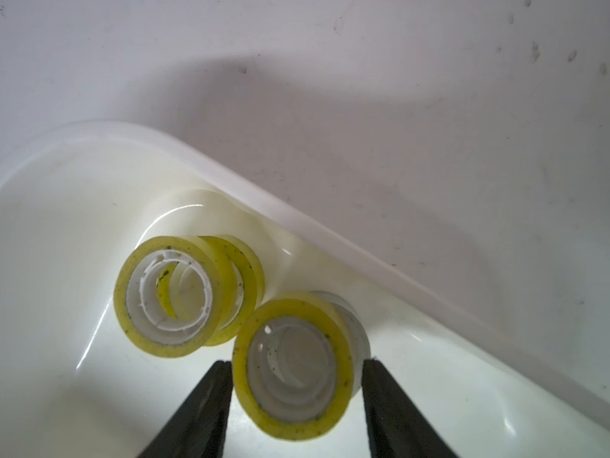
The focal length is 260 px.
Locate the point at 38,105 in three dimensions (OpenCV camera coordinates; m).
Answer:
(-0.155, -0.067, 0.142)

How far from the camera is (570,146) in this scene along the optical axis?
0.135m

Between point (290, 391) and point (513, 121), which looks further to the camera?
point (513, 121)

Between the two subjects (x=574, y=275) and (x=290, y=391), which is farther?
(x=574, y=275)

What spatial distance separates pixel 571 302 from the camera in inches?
5.30

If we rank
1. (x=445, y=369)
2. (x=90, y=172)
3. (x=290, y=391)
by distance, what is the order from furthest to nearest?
1. (x=445, y=369)
2. (x=290, y=391)
3. (x=90, y=172)

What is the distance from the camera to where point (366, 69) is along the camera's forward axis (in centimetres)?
13.7

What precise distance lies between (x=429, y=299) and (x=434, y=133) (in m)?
0.097

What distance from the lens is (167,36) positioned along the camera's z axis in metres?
0.140

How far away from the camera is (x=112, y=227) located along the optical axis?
0.120 meters

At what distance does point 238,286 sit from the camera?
0.115 meters

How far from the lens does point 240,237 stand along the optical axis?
0.445 feet

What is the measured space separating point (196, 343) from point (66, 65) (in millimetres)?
166

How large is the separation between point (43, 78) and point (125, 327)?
0.487ft

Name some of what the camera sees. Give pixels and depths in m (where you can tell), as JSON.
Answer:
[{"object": "shallow white plastic bin", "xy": [26, 318], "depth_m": 0.102}, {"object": "yellow-rimmed transparent tape roll", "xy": [290, 371]}, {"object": "shallow white plastic storage box", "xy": [47, 158], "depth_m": 0.074}]

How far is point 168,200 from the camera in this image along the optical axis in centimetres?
13.6

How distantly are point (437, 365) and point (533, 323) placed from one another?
0.052 m

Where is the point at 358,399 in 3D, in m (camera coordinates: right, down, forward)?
(0.027, 0.082, 0.135)
